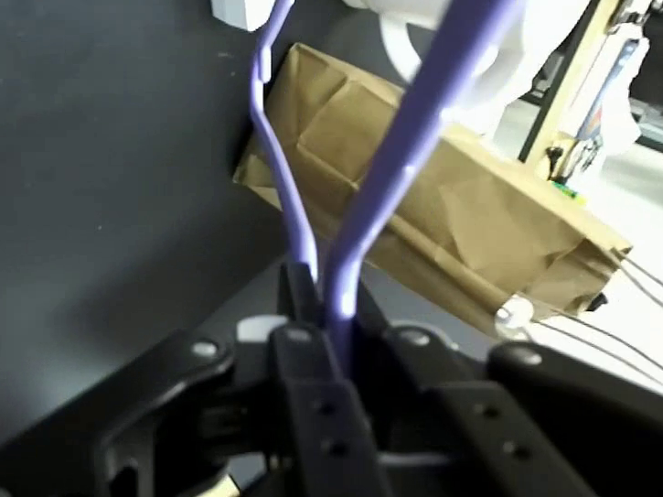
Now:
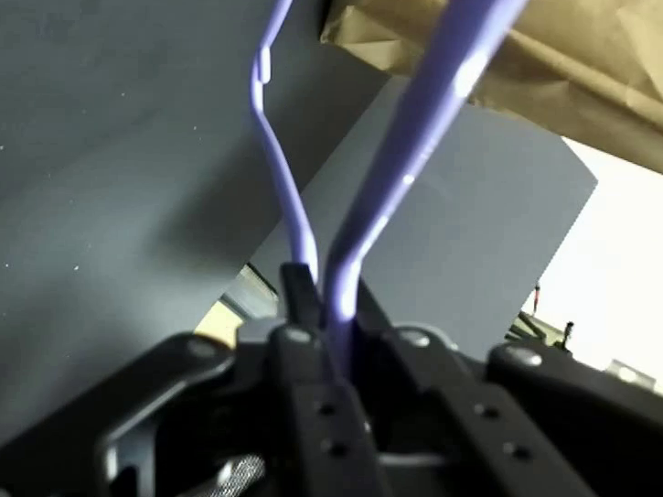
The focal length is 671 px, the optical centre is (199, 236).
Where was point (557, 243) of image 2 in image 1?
hidden
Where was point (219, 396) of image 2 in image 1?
on the gripper
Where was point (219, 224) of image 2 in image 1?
[121, 321]
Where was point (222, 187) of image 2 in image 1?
[126, 287]
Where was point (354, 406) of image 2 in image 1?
on the gripper
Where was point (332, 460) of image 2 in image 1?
on the gripper
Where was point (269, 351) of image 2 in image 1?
on the gripper
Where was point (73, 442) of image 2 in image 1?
on the gripper
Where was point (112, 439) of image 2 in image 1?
on the gripper
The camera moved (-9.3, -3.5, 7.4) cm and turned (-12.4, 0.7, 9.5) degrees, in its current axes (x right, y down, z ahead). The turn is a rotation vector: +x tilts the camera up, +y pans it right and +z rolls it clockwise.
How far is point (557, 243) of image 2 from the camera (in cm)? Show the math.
Match in image 1: hidden, so can't triangulate
Depth ≈ 82.5 cm
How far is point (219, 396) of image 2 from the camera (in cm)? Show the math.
Match in image 1: it moves with the camera, so can't triangulate
Depth ≈ 11.7 cm
